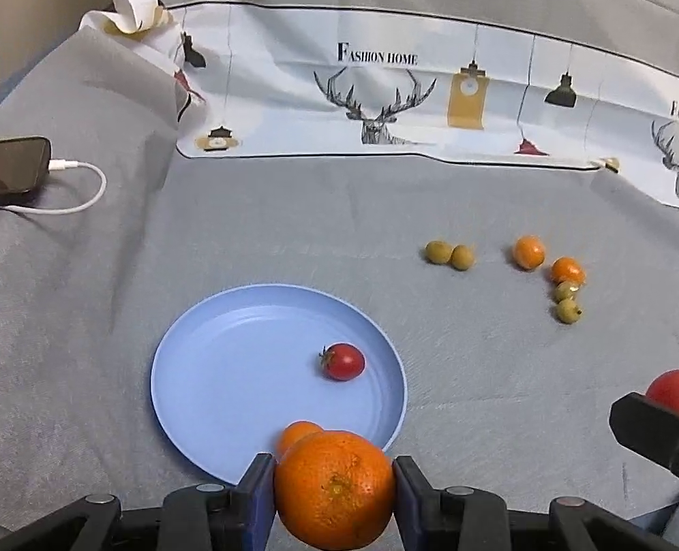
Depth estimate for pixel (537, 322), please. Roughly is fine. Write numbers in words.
five hundred seven millimetres
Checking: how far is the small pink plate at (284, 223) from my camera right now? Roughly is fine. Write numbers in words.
not in frame
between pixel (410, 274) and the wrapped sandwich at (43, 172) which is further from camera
not in this picture
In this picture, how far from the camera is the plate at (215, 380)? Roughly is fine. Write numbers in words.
three hundred eighty-nine millimetres
